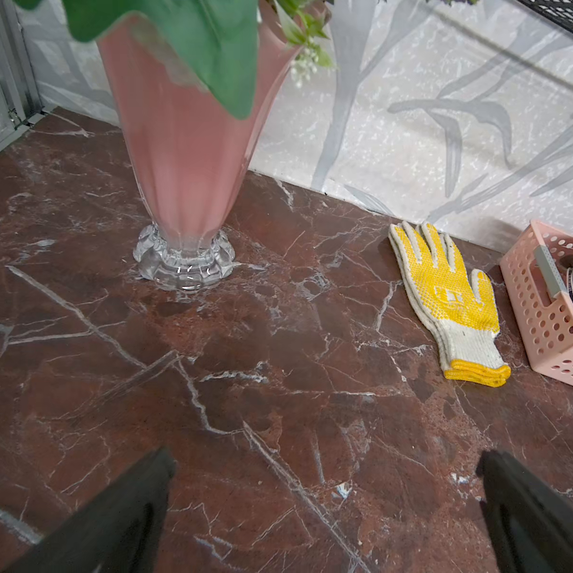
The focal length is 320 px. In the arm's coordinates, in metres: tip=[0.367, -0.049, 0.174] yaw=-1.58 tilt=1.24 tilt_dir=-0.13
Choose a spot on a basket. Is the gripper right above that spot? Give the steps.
Basket: at (569, 356)
Where the gripper would land: (238, 541)
Gap right in the picture ≈ 0.336 m
Gap up in the picture ≈ 0.165 m
Picture right, in the arm's axes = (cos(yaw), sin(yaw)) = (cos(-1.58), sin(-1.58)) = (-0.009, -1.000)
Picture up, in the arm's axes = (-sin(yaw), cos(yaw)) = (1.000, -0.009)
Move = gap right · picture right + gap up · picture up = 0.336 · (-0.009, -1.000) + 0.165 · (1.000, -0.009) = (0.162, -0.337) m
Target = tip + move = (0.367, -0.049) + (0.162, -0.337) = (0.529, -0.386) m
Length of the move = √(0.162² + (-0.337)²) = 0.374 m
Lined up (within 0.02 m)? 0.374 ≥ 0.02, so no
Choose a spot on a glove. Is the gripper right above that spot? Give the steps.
Glove: at (455, 307)
Where the gripper would land: (238, 541)
Gap right in the picture ≈ 0.226 m
Gap up in the picture ≈ 0.228 m
Picture right, in the arm's axes = (cos(yaw), sin(yaw)) = (cos(-1.58), sin(-1.58)) = (-0.009, -1.000)
Picture up, in the arm's axes = (-sin(yaw), cos(yaw)) = (1.000, -0.009)
Move = gap right · picture right + gap up · picture up = 0.226 · (-0.009, -1.000) + 0.228 · (1.000, -0.009) = (0.226, -0.228) m
Target = tip + move = (0.367, -0.049) + (0.226, -0.228) = (0.593, -0.277) m
Length of the move = √(0.226² + (-0.228)²) = 0.321 m
Lined up (within 0.02 m)? 0.321 ≥ 0.02, so no
